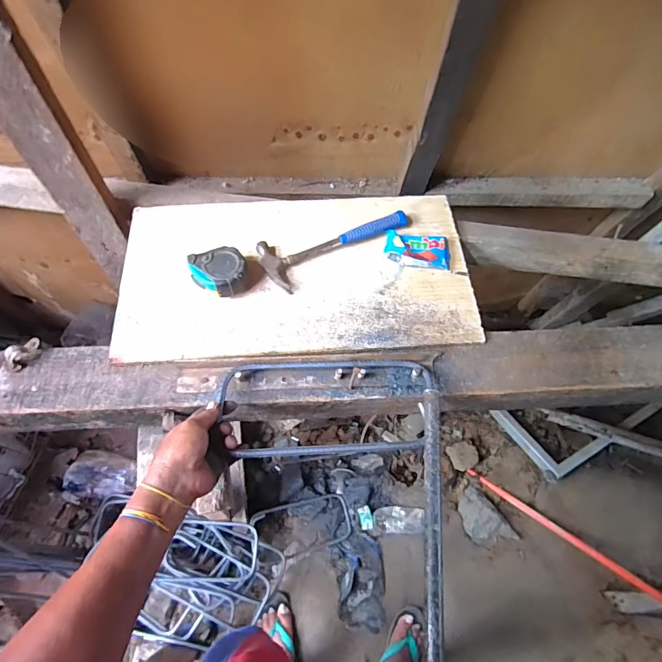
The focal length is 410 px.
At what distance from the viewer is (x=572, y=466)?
130.6 centimetres

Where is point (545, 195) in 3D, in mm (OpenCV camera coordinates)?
(512, -324, 979)

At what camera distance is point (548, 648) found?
112.6 centimetres

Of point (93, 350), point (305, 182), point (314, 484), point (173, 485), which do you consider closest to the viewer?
point (173, 485)

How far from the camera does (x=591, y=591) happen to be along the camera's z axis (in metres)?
1.190

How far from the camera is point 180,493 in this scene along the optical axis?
456mm

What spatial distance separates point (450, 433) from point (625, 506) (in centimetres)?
57.4

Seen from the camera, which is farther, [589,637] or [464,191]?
[589,637]

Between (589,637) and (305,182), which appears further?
(589,637)

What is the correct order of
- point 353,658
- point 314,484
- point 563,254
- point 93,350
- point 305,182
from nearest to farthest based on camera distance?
point 93,350 → point 563,254 → point 305,182 → point 353,658 → point 314,484

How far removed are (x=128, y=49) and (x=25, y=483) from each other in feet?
3.819

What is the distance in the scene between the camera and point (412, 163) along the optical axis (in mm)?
853

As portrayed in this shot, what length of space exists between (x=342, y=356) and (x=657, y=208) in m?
1.003

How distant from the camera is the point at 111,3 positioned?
60.7 centimetres

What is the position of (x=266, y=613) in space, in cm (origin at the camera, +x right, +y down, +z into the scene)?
(-17.6, 77.8, 113.1)

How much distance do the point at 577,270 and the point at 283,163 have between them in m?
0.640

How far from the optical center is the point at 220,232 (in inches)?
28.50

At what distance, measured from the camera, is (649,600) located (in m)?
1.124

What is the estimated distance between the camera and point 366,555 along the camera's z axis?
4.111ft

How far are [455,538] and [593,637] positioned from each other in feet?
1.382

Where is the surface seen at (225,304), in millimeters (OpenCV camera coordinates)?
(-169, -42, 660)

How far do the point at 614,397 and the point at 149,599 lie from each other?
50.00 inches

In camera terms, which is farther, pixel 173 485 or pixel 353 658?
pixel 353 658
